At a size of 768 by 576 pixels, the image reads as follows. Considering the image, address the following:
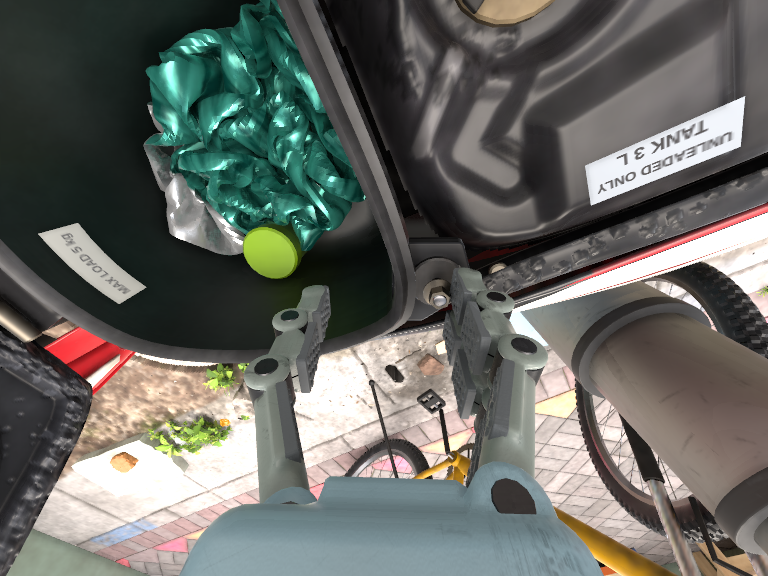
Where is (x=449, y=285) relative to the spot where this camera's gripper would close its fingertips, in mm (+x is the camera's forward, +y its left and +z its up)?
(2, -33, 12)

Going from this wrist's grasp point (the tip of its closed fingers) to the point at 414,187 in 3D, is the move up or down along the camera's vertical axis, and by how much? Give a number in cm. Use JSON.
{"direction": "up", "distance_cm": 6.9}

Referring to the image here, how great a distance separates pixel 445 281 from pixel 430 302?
0.046ft

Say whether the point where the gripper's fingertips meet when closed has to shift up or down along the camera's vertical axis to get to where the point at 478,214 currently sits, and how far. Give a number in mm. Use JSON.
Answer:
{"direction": "up", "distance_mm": 48}

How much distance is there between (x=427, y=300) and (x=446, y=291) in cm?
1.3

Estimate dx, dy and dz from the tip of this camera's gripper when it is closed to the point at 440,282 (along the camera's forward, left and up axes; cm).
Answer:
(0.2, -2.8, 1.4)

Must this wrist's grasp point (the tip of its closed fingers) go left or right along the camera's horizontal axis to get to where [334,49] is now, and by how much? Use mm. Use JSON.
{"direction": "left", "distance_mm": 23}

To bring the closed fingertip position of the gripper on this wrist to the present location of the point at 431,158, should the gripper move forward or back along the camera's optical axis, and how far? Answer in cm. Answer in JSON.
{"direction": "back", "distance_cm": 1.8}

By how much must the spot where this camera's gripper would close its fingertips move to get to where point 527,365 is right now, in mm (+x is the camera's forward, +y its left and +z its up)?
(-63, -41, -12)

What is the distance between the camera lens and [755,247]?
35.56 inches

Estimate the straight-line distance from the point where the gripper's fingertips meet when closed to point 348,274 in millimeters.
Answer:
119

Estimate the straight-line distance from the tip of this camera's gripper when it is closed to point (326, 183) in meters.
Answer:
0.129

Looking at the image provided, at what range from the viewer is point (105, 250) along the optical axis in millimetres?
215

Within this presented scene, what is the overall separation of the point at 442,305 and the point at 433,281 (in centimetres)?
1.4

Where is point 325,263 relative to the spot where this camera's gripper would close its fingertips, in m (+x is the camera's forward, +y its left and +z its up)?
(0.149, 0.065, 0.037)

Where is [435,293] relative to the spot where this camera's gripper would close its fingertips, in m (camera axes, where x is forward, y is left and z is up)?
(-0.003, -0.024, 0.008)

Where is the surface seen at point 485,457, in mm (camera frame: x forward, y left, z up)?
(64, -24, -40)

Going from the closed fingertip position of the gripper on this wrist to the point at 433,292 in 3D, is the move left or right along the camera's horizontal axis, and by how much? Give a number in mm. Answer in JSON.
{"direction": "right", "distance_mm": 24}

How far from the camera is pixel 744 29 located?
0.097 meters

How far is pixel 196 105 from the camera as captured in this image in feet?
0.716
